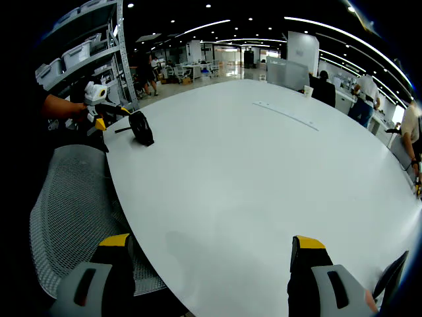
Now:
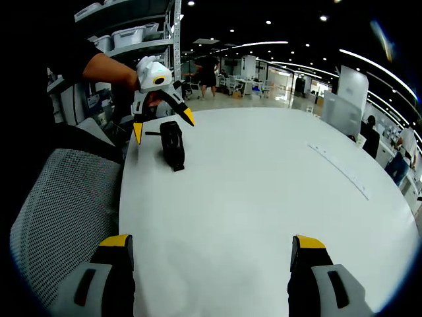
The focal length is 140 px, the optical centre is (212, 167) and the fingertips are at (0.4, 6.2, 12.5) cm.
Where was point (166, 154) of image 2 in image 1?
[138, 137]
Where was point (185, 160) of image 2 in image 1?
[153, 137]
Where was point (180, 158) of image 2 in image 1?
[149, 136]
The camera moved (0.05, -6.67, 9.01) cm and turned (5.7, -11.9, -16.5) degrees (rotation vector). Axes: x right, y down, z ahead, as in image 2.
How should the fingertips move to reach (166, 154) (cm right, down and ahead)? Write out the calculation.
Match in image 1: (138, 137)
Lens distortion: too large to triangulate
Estimated depth ≈ 30.2 cm
Right of the camera ≈ -10.3 cm
Down from the camera ≈ -2.9 cm
From the fingertips = (right, down, depth) − fingertips = (-10.3, -2.9, 30.2) − (0.4, 6.2, 12.5) = (-10.7, -9.1, 17.7) cm
Between the fingers? no
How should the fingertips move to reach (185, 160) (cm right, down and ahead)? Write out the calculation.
Match in image 1: (153, 137)
Lens distortion: too large to triangulate
Estimated depth ≈ 32.0 cm
Right of the camera ≈ -6.4 cm
Down from the camera ≈ -1.8 cm
From the fingertips = (right, down, depth) − fingertips = (-6.4, -1.8, 32.0) − (0.4, 6.2, 12.5) = (-6.8, -8.0, 19.5) cm
Between the fingers? no
